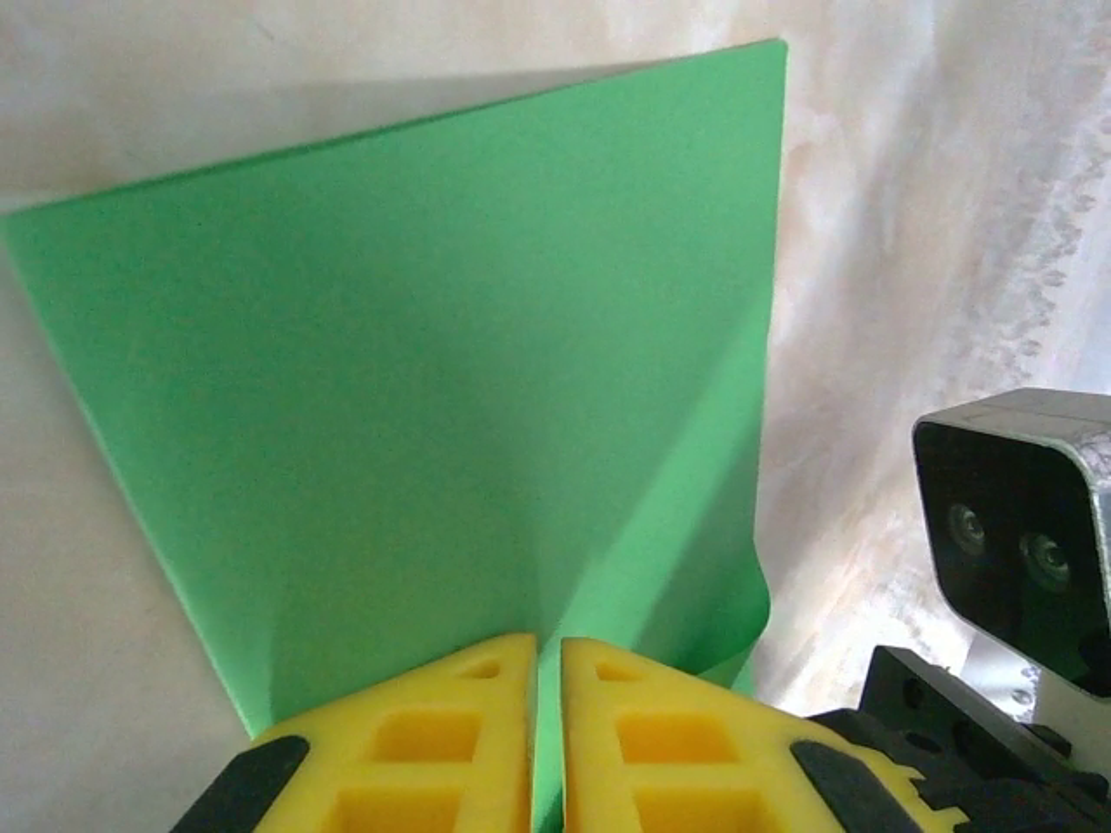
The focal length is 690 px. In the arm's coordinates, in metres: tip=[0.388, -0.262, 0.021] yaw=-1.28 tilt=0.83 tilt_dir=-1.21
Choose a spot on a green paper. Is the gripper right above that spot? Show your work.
Green paper: at (419, 382)
Going straight down, the gripper lands at: (526, 656)
Offset right in the image: about -0.015 m
Offset up in the image: about 0.045 m
Image right, in the arm's axes = (cos(yaw), sin(yaw)) = (cos(-1.28), sin(-1.28)) = (0.287, -0.958)
Image up, in the arm's axes = (-sin(yaw), cos(yaw)) = (0.958, 0.287)
Move = offset right * image right + offset up * image up = -0.015 * (0.287, -0.958) + 0.045 * (0.958, 0.287) = (0.039, 0.027) m
Goal = tip + move = (0.388, -0.262) + (0.039, 0.027) = (0.427, -0.235) m
Length of the move = sqrt(0.039^2 + 0.027^2) = 0.047 m
Lined up (within 0.02 m)? 0.047 >= 0.02, so no
